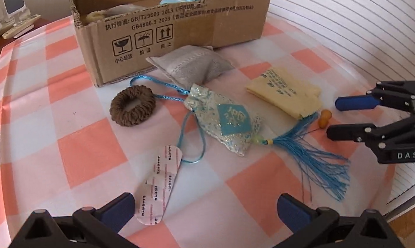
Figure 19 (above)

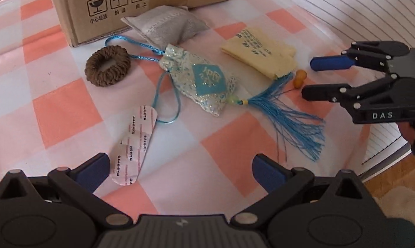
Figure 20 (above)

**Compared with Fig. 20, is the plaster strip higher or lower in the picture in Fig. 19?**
lower

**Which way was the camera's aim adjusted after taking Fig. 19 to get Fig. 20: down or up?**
down

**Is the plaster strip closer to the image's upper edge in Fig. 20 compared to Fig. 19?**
yes

